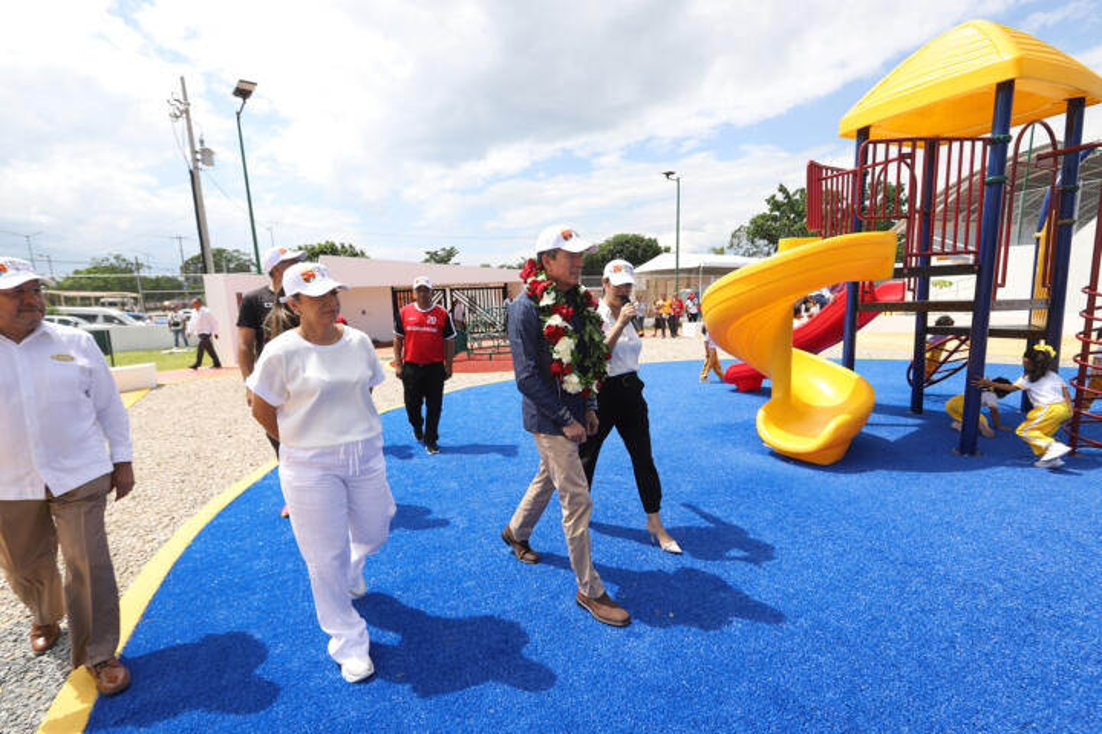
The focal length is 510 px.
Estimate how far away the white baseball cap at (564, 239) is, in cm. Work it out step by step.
Endpoints: (534, 246), (594, 245)
True span ≈ 31.9 cm
Apparent span = √((594 - 534)² + (246 - 245)²) = 60 px
Distance = focal length × true span / apparent span = 510 × 31.9 / 60 = 271.1 cm
